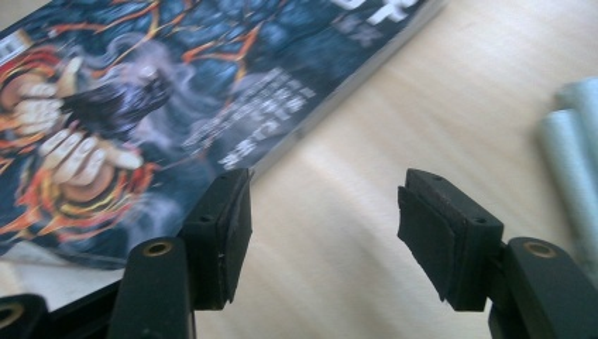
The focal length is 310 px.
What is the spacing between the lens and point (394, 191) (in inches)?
5.82

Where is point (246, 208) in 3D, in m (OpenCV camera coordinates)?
(-0.015, 0.011, 0.091)

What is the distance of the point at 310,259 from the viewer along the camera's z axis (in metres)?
0.138

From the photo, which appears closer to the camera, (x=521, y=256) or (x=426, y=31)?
(x=521, y=256)

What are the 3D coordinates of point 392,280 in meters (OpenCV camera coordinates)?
(0.041, 0.048, 0.133)

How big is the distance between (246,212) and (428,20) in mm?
171

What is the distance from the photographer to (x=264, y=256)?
0.456 ft

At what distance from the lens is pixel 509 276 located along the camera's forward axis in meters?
0.061

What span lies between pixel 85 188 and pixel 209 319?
8.7 centimetres

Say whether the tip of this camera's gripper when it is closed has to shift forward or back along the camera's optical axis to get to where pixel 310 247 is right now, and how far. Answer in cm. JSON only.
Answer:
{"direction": "forward", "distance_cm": 2.7}

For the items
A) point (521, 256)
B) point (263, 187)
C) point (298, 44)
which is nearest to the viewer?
point (521, 256)

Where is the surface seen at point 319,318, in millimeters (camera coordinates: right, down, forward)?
(9, 63, 129)

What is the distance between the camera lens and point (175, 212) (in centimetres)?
14.1

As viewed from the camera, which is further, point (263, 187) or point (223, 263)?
point (263, 187)

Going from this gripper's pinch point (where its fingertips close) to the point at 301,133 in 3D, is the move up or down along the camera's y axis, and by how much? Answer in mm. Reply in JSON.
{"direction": "up", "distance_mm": 25}

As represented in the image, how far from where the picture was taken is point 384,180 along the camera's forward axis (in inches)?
5.92

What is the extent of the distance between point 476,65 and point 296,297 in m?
0.159

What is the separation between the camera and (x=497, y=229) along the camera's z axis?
65 mm

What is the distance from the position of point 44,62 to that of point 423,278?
0.235 meters

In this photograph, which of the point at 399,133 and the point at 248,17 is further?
the point at 248,17

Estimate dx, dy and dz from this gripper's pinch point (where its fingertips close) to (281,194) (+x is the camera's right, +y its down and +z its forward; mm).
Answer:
(-17, 5, 37)

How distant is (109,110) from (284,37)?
0.104 metres

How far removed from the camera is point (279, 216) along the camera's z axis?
14.6 cm

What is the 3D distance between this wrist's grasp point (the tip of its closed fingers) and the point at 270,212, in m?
0.043

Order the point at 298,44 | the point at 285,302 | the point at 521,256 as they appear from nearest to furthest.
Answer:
the point at 521,256 < the point at 285,302 < the point at 298,44

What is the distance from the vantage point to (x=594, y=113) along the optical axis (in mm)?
142

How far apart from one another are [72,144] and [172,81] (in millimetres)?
60
